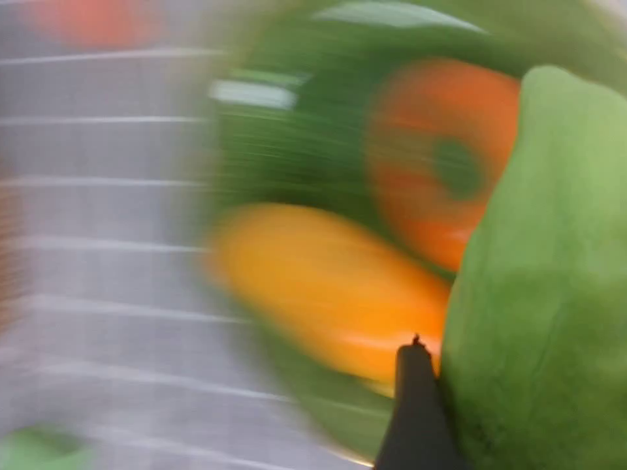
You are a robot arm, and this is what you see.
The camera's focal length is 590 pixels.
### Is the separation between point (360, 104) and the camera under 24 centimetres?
No.

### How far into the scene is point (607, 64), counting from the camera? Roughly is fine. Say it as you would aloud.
Twenty-six centimetres.

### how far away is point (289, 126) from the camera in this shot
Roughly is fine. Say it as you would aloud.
Thirty-one centimetres.

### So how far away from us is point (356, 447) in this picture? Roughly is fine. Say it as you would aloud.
Thirty centimetres.

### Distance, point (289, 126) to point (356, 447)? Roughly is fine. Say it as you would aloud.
Seventeen centimetres.

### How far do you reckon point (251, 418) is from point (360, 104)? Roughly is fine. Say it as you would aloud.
Eighteen centimetres.

